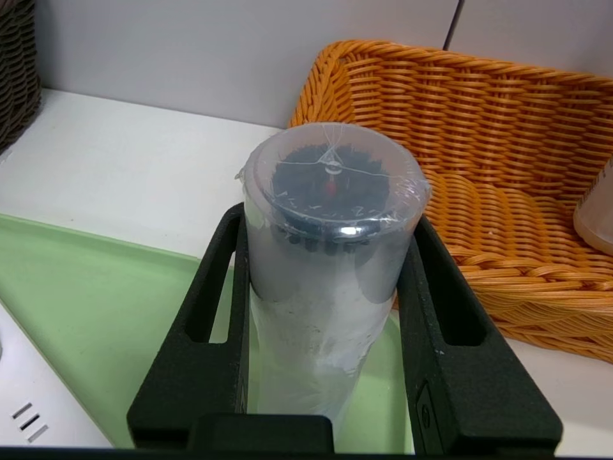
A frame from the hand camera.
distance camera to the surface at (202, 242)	11.0 inches.
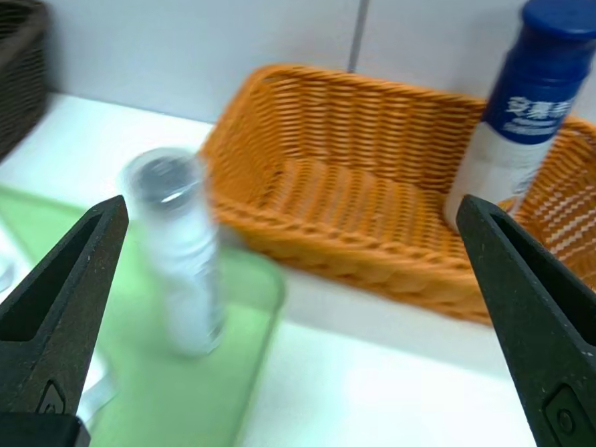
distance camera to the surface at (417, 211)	15.8 inches.
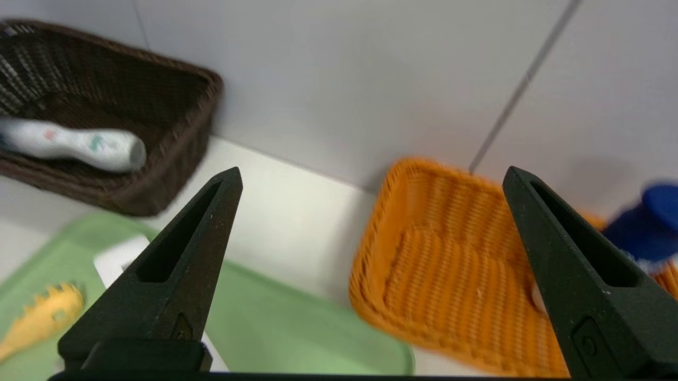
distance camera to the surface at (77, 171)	16.2 inches.
